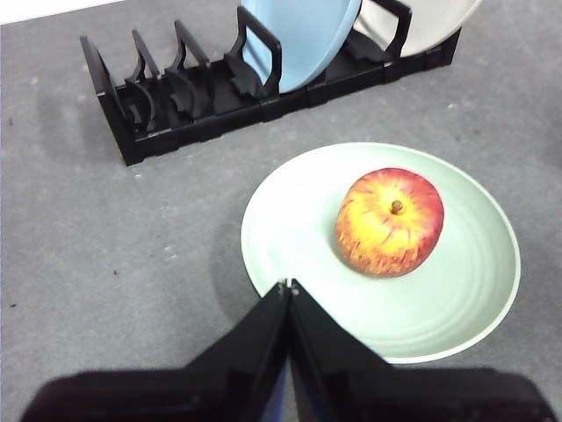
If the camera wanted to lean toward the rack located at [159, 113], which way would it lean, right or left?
Left
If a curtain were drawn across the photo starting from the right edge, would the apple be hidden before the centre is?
Yes
